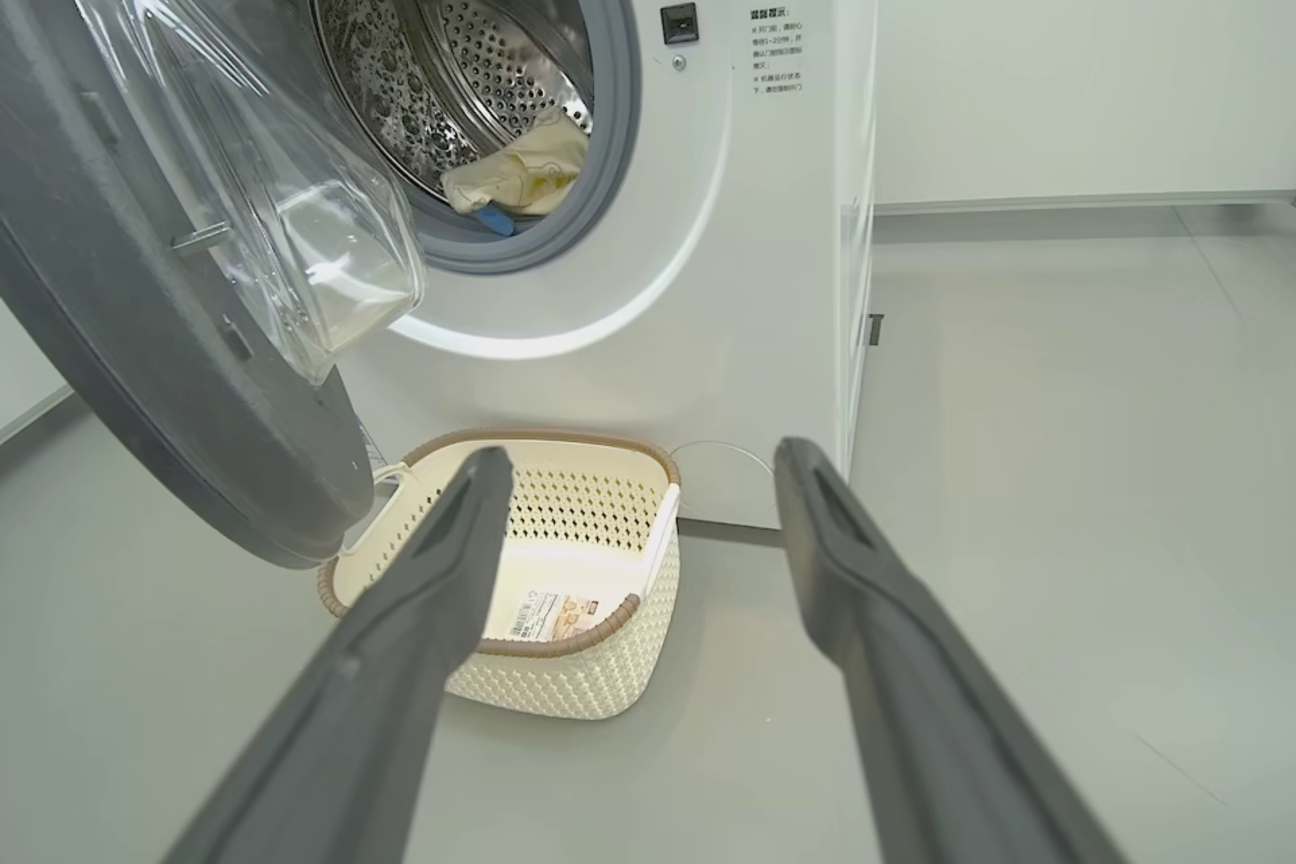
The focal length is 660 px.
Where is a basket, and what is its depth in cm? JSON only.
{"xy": [589, 545], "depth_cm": 64.1}
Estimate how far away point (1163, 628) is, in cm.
48.1
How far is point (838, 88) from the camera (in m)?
0.368
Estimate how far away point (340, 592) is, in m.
0.517
